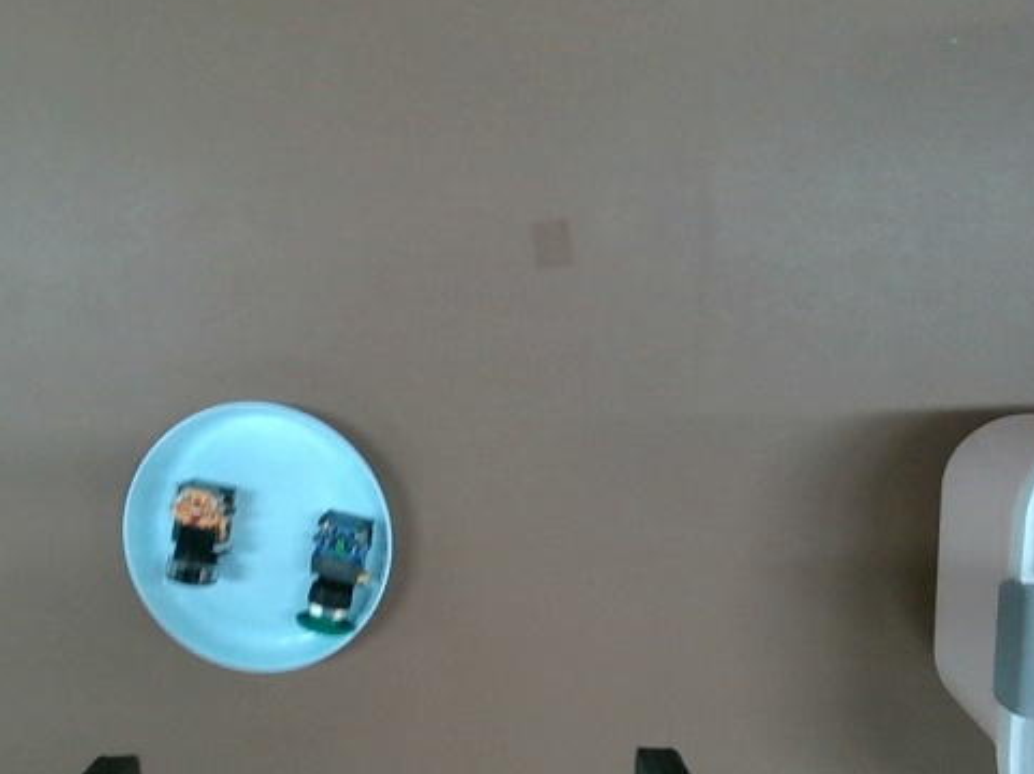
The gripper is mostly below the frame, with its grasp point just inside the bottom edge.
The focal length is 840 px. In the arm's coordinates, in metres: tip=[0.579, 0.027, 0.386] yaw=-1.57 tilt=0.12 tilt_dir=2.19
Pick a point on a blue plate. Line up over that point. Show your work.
Blue plate: at (291, 467)
Where the gripper would land: (491, 455)
Gap right in the image ≈ -0.136 m
Gap up in the image ≈ -0.008 m
Image right, in the arm's axes = (cos(yaw), sin(yaw)) = (cos(-1.57), sin(-1.57)) = (0.001, -1.000)
Image up, in the arm's axes = (-sin(yaw), cos(yaw)) = (1.000, 0.001)
Move = gap right × image right + gap up × image up = -0.136 × (0.001, -1.000) + (-0.008) × (1.000, 0.001) = (-0.008, 0.136) m
New position = tip + move = (0.579, 0.027) + (-0.008, 0.136) = (0.571, 0.163) m
Distance to move = √((-0.008)² + 0.136²) = 0.136 m
Lined up to begin with (within 0.02 m)? 0.136 ≥ 0.02, so no
